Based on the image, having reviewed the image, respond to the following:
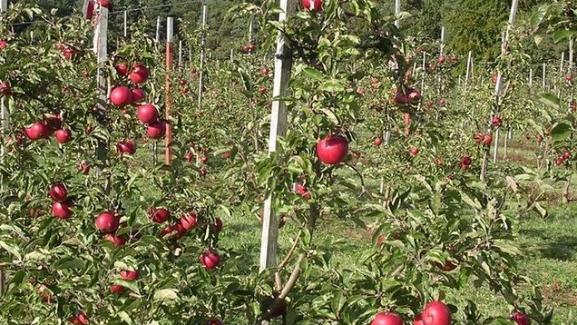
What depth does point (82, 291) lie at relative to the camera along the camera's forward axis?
2.32m

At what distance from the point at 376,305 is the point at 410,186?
20.0 inches

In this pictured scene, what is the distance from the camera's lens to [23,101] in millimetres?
3215

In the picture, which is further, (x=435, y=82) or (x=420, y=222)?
(x=435, y=82)

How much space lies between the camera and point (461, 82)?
63.5 feet

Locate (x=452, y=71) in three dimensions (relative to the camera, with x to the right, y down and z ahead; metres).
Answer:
(3.51, -1.96, 16.68)

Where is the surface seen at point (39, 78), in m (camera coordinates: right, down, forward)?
(-1.04, -0.35, 3.17)

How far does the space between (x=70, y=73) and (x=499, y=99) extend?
6175mm

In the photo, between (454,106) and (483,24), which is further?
(483,24)

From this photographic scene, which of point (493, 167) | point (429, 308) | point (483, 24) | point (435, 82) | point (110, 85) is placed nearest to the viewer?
point (429, 308)

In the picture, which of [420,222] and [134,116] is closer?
[420,222]

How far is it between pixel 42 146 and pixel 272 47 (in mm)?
1475

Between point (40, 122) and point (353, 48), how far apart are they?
62.0 inches

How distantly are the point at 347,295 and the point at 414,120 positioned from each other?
0.63 m

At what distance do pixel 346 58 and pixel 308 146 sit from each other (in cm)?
32

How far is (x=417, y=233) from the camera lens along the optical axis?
216cm

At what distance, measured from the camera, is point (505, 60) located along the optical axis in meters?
8.04

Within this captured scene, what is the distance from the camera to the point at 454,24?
30.1m

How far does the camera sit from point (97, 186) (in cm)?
305

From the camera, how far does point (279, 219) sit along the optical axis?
2.83 meters

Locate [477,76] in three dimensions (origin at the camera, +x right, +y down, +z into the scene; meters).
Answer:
(3.52, -1.60, 14.50)

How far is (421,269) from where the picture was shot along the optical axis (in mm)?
2126

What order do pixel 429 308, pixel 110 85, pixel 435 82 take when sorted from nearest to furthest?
pixel 429 308, pixel 110 85, pixel 435 82
